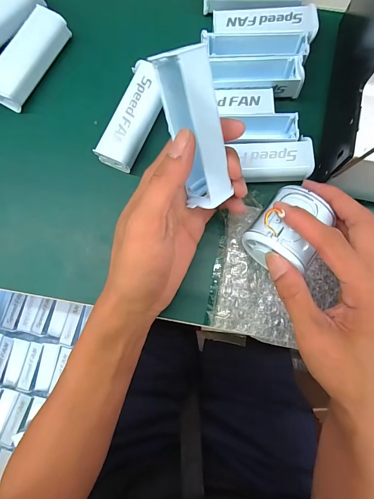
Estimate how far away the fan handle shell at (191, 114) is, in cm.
20.3
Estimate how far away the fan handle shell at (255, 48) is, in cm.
29.8
